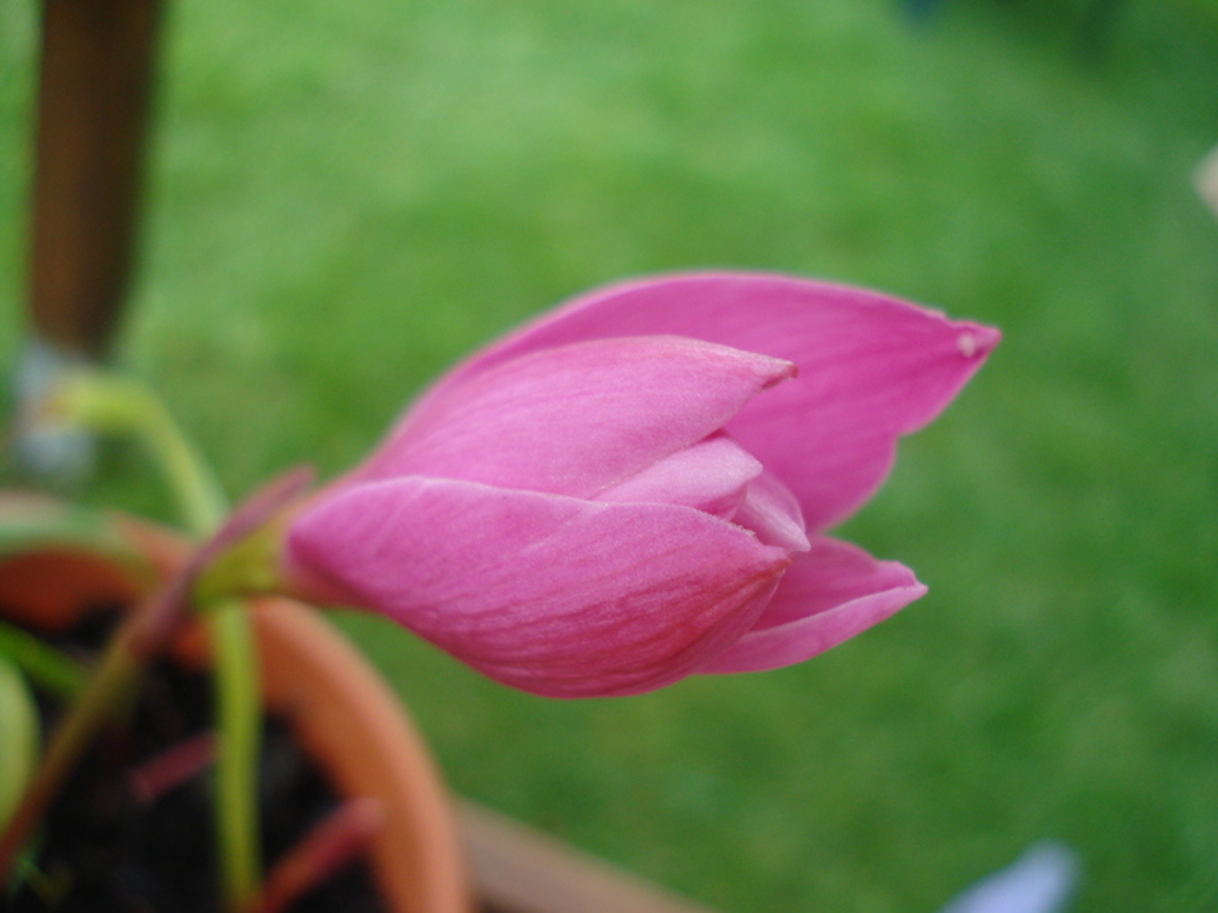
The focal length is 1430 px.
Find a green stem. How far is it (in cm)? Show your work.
Position in the image: (221, 614)
Edge pixels: (138, 385), (258, 891)
Apparent size = sqrt((258 - 138)^2 + (891 - 385)^2) = 520 px
Real size: about 5.7 cm
Depth = focal length * real size / apparent size = 1430 * 5.7 / 520 = 15.7 cm
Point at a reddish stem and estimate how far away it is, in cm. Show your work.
Position in the image: (173, 767)
Edge pixels: (133, 792), (214, 741)
Apparent size = sqrt((214 - 133)^2 + (792 - 741)^2) = 96 px
Real size: about 1.2 cm
Depth = focal length * real size / apparent size = 1430 * 1.2 / 96 = 17.9 cm
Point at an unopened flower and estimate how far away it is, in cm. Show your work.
Position in the image: (644, 484)
Edge pixels: (294, 588), (994, 343)
Apparent size = sqrt((994 - 294)^2 + (588 - 343)^2) = 742 px
Real size: about 5.7 cm
Depth = focal length * real size / apparent size = 1430 * 5.7 / 742 = 11.0 cm
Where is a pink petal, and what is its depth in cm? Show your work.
Position in the image: (797, 326)
Edge pixels: (458, 367), (949, 399)
Apparent size = sqrt((949 - 458)^2 + (399 - 367)^2) = 492 px
Real size: about 4.0 cm
Depth = focal length * real size / apparent size = 1430 * 4.0 / 492 = 11.6 cm
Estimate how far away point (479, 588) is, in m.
0.107
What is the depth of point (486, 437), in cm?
11.1
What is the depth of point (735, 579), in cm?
10.2
